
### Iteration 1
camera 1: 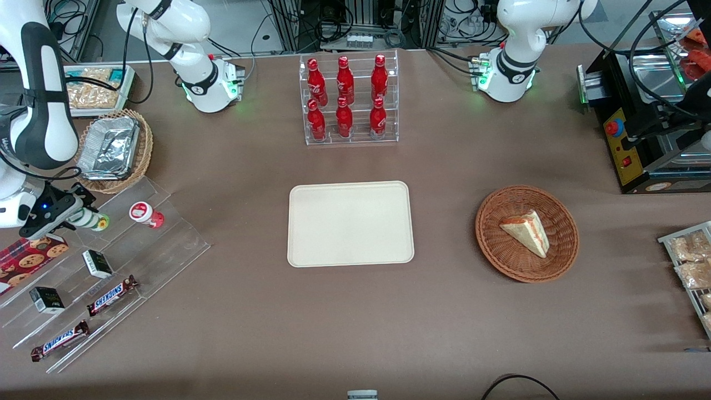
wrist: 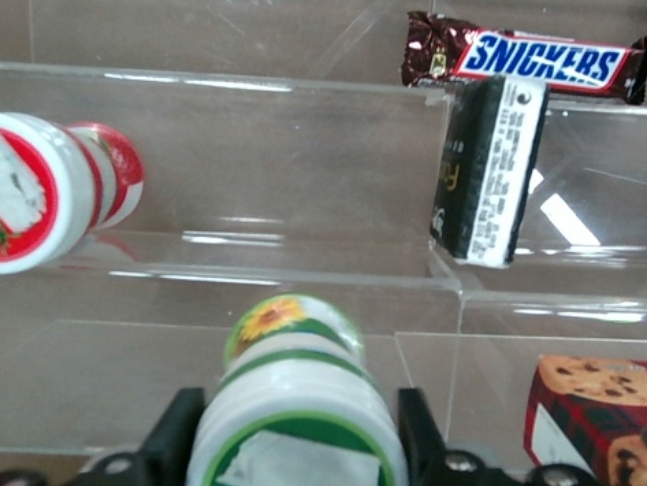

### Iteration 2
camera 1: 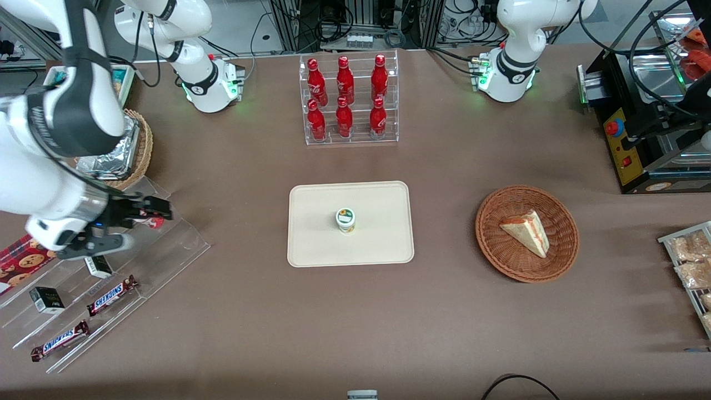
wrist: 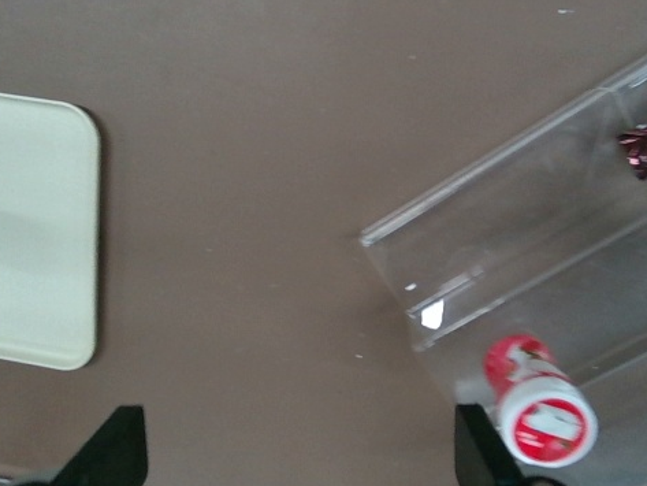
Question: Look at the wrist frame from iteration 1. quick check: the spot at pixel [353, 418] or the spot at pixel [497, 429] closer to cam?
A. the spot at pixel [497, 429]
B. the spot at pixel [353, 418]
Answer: B

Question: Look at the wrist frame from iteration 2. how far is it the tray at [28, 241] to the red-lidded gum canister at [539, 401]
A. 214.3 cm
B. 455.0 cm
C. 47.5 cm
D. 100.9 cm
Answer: C

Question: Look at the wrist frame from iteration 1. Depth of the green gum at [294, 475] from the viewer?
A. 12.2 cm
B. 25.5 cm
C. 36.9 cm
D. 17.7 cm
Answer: A

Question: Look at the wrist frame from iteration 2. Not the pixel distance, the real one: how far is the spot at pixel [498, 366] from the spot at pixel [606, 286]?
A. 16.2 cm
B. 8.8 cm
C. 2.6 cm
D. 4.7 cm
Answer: A

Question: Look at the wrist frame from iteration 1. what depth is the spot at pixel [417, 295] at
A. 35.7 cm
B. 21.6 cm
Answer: B

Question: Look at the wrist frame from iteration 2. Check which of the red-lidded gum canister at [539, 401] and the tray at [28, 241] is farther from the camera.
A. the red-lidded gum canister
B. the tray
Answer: B

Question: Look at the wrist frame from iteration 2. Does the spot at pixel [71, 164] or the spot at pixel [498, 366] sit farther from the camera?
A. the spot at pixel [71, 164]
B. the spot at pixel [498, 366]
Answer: A

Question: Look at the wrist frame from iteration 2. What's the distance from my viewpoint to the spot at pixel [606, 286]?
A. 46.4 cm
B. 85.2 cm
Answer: A

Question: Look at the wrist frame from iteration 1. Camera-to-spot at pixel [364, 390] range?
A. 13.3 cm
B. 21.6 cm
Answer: A

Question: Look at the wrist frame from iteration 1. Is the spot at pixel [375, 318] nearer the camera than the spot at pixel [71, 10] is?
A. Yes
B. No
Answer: A

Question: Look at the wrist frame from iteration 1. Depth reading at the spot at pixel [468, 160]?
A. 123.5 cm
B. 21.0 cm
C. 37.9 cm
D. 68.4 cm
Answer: B

